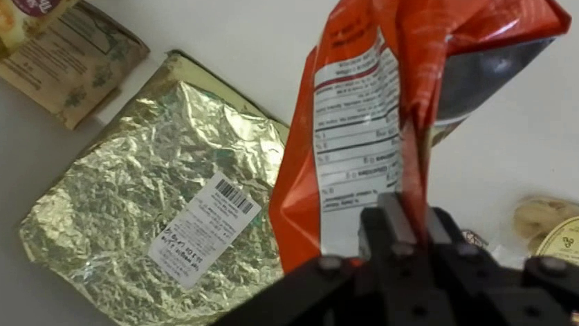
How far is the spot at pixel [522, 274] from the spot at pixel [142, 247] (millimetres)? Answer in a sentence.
From the spot at pixel [522, 274] to the spot at pixel [142, 247] it is 437mm.
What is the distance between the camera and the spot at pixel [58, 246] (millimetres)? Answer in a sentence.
The spot at pixel [58, 246] appears at a camera distance of 490mm.
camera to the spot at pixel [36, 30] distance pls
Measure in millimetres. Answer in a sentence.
The camera's distance to the spot at pixel [36, 30] comes out to 470mm.
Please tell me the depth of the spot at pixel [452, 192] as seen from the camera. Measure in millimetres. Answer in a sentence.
Seen from the camera, the spot at pixel [452, 192] lies at a depth of 469mm.
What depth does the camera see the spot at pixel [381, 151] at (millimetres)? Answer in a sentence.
From the viewpoint of this photo, the spot at pixel [381, 151] is 165mm away.
